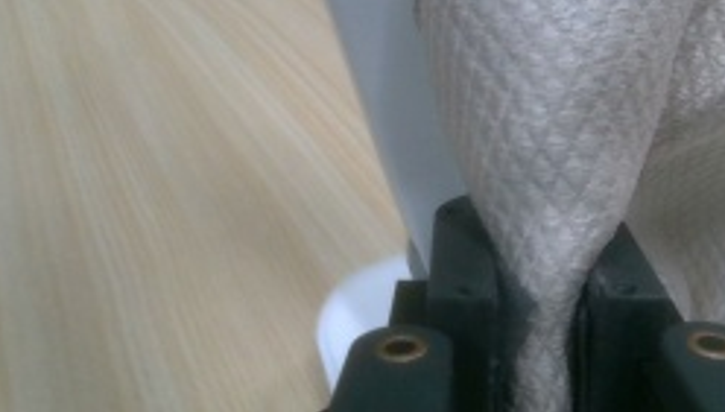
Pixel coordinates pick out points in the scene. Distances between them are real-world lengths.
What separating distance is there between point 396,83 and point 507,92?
2.2 cm

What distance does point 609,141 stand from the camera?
0.257 ft

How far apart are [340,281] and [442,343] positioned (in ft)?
0.339

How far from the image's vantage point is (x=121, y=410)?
16.2 cm

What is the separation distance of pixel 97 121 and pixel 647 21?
0.229 metres

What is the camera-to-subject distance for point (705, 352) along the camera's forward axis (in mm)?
63

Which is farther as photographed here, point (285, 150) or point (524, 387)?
point (285, 150)

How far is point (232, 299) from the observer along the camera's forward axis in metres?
0.178

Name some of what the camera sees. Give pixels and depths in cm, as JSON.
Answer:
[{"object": "beige waffle-weave cloth", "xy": [577, 74], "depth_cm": 7.6}]

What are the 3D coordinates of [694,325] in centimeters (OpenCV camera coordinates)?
(3.8, 1.4, 6.8)

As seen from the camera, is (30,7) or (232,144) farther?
(30,7)

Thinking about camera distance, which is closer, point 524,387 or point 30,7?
point 524,387

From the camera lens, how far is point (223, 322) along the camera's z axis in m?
0.173

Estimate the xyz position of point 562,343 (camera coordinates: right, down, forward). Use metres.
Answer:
(0.026, 0.018, 0.079)

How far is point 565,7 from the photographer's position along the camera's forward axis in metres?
0.075

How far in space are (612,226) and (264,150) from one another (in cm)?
15.6

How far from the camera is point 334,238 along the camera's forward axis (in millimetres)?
184

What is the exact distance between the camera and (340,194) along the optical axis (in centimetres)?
19.6
